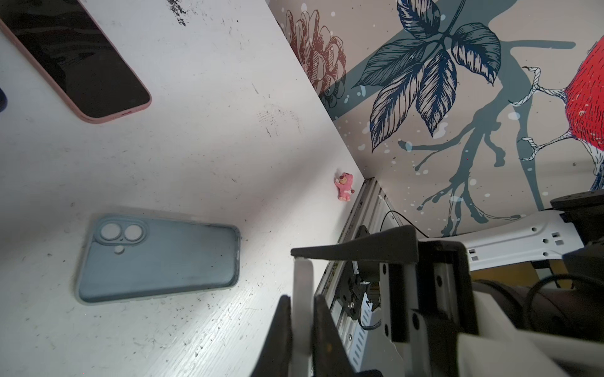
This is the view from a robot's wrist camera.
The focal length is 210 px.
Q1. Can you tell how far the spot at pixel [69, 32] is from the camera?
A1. 21.9cm

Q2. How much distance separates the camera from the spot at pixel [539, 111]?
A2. 43.8cm

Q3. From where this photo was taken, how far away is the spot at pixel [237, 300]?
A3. 27.2cm

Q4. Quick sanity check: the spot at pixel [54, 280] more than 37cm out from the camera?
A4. No

